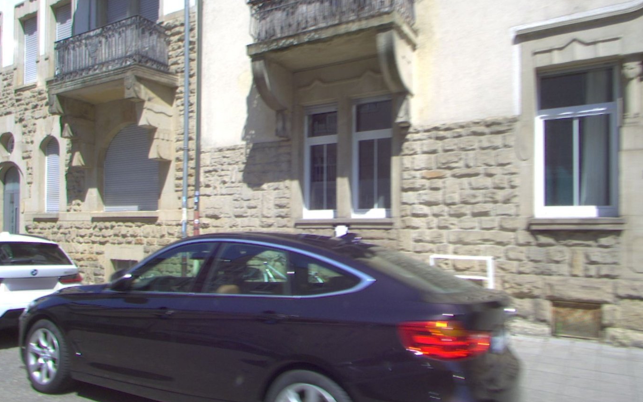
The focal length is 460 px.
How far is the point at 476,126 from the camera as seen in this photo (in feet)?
23.1

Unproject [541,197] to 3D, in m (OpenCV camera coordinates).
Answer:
(3.19, -0.05, 6.83)

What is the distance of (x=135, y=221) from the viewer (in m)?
10.6

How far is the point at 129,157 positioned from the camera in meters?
11.2

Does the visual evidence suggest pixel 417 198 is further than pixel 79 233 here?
No

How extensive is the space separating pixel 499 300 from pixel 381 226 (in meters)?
2.08

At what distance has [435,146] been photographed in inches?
286

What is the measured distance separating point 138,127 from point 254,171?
3.89 meters

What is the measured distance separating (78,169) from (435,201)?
9.26 m

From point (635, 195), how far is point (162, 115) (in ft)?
28.0

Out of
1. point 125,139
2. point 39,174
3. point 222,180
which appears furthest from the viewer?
point 39,174

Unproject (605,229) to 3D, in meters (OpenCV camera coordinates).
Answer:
(3.67, 0.35, 6.10)

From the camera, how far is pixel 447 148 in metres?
7.18

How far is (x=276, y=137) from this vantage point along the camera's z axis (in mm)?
8796

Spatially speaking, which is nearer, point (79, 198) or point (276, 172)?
point (276, 172)

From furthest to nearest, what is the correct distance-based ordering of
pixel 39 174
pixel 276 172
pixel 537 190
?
pixel 39 174 → pixel 276 172 → pixel 537 190

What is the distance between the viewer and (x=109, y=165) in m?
11.5

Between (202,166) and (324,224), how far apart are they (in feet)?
10.4

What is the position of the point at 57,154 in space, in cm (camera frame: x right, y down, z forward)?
(-734, -124, 1269)

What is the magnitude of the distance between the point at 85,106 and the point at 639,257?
1151 cm

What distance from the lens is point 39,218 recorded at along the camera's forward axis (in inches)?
489

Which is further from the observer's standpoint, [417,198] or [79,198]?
[79,198]

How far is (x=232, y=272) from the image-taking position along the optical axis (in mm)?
3700
